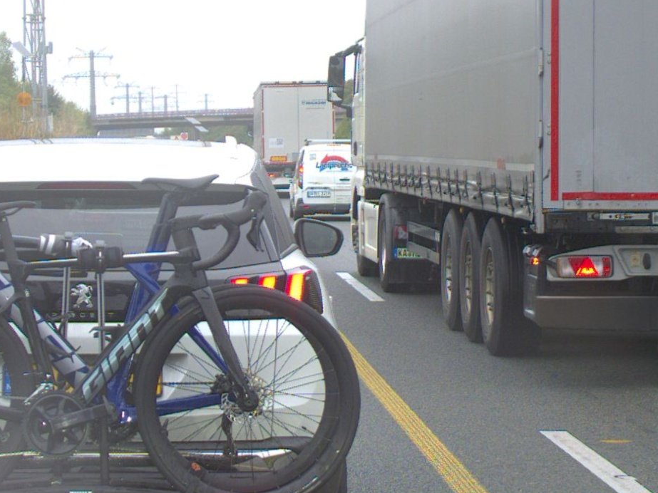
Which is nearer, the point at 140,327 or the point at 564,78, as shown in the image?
the point at 140,327

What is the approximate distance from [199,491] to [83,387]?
1.60ft

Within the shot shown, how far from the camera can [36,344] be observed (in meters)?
7.44

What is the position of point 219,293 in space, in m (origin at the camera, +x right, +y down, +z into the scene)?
(-0.32, 0.14, 7.26)

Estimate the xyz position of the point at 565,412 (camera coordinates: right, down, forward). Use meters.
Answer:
(1.42, 0.99, 14.81)

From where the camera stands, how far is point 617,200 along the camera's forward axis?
15.2 meters

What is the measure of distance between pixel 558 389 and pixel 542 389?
0.38 ft

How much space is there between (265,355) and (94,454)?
938 millimetres

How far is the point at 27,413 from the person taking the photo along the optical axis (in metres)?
7.82

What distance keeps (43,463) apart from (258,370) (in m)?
1.00

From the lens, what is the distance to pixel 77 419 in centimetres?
718

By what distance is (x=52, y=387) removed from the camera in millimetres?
7586

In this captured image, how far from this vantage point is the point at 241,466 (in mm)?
7541

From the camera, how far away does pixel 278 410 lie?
747cm

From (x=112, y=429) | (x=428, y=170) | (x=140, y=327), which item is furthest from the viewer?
(x=428, y=170)

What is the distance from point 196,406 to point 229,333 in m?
0.60

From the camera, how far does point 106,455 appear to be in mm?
7450

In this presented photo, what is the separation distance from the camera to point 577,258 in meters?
15.5

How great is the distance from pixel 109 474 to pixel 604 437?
609 centimetres

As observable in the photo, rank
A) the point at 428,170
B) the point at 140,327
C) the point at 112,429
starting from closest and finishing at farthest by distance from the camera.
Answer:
the point at 112,429
the point at 140,327
the point at 428,170

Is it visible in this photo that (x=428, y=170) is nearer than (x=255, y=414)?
No

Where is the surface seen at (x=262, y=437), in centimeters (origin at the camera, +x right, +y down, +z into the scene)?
(-20, 58, 745)

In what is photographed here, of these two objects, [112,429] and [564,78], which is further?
[564,78]
